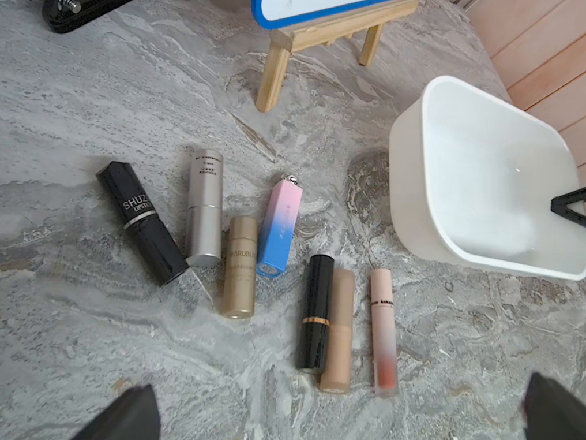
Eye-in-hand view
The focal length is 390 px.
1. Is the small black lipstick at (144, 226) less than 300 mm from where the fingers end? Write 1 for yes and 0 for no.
1
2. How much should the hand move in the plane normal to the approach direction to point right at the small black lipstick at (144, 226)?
left 116 mm, down 40 mm
